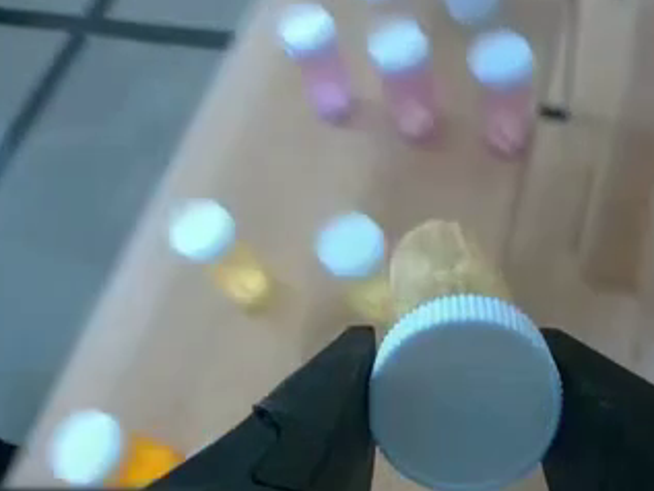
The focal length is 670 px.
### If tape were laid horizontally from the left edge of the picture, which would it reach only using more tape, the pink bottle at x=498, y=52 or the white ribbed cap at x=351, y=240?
the pink bottle

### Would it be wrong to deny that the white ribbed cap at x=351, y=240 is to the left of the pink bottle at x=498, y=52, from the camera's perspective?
yes

